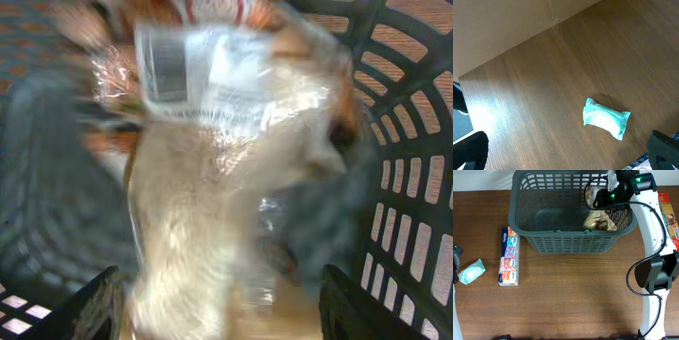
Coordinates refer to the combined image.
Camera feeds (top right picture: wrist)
Left or right: where is the teal packet near 605,117 relative to the jaws?
Answer:
Right
How much further along its pointing direction must the tool tip go to reach the level of the teal packet near 605,117?
Answer:
24.1 cm
